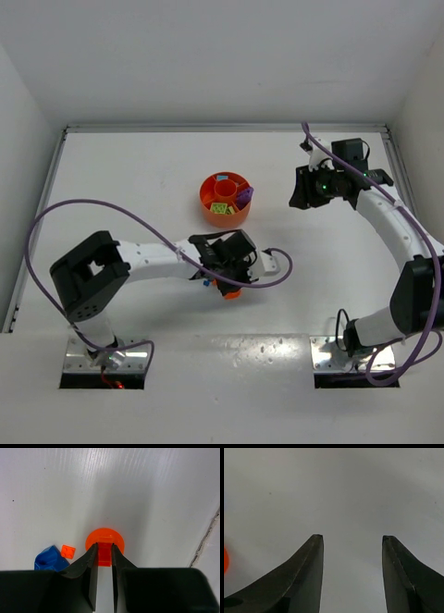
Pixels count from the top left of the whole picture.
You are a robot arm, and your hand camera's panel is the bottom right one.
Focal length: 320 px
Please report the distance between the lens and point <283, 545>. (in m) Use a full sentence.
Along the camera's viewing axis, point <283, 545> is 0.352 metres out.
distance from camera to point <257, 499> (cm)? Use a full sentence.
The distance from the camera to point <257, 499> is 35.1 centimetres.
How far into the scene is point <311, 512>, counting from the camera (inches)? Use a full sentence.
Point <311, 512> sits 13.0 inches from the camera.
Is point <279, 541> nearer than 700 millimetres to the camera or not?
Yes
